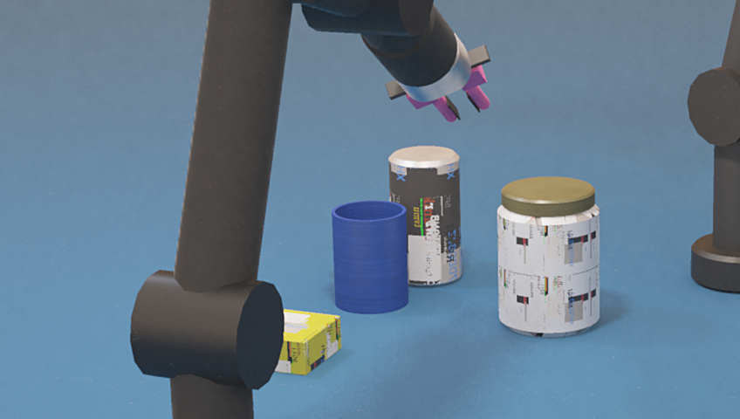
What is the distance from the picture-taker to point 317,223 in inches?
83.56

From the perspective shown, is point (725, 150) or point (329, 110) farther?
point (329, 110)

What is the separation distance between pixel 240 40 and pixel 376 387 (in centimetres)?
45.2

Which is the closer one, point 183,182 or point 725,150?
point 725,150

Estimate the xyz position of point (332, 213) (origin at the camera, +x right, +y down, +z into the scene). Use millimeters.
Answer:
(-34, 4, 1844)

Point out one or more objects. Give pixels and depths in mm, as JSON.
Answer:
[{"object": "can", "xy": [429, 212], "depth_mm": 1884}]

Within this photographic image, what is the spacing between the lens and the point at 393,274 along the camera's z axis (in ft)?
6.028

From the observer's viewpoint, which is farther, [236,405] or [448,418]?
[448,418]

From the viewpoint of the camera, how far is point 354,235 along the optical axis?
1.823 m

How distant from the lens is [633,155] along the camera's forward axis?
7.699 ft

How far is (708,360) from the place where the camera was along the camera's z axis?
5.578 feet

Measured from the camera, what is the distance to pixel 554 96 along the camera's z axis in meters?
2.647

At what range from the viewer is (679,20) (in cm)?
310.8

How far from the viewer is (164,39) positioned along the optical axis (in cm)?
309.2

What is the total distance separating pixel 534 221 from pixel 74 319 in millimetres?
434

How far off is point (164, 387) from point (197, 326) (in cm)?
41.6

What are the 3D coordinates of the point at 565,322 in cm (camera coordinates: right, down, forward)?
(16.8, 9.8, 175.9)

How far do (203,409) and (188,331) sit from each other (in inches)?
2.20
